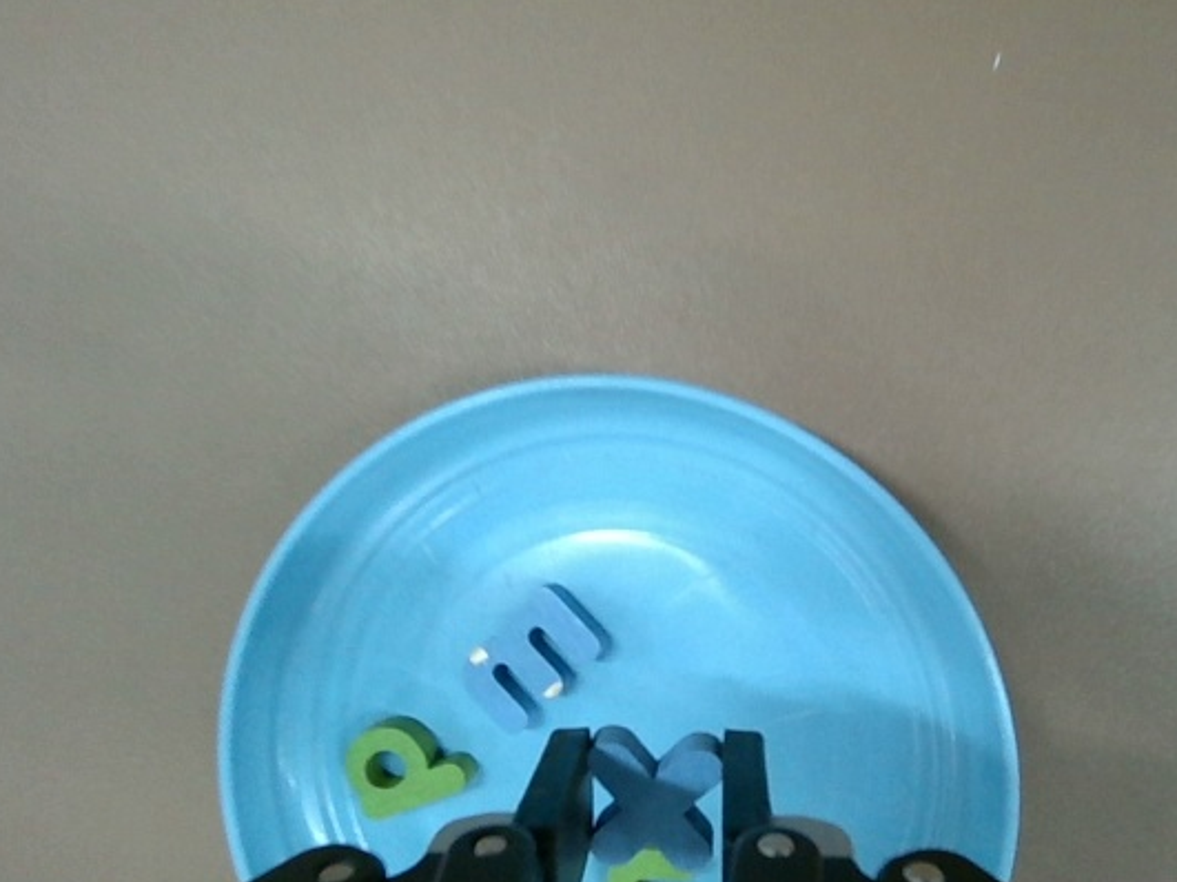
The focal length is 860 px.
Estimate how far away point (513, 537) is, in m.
0.229
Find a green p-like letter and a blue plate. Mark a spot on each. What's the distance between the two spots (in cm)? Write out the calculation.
Green p-like letter: at (397, 765), depth ≈ 23.7 cm
Blue plate: at (772, 599), depth ≈ 22.4 cm
Gap across the image ≈ 11.3 cm
Depth gap = 23.7 − 22.4 = 1.3 cm
Total distance = √(gap across the image² + depth gap²) = √(11.3² + 1.3²) = 11.4 cm
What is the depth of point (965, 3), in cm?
21.6
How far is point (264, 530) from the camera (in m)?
0.243
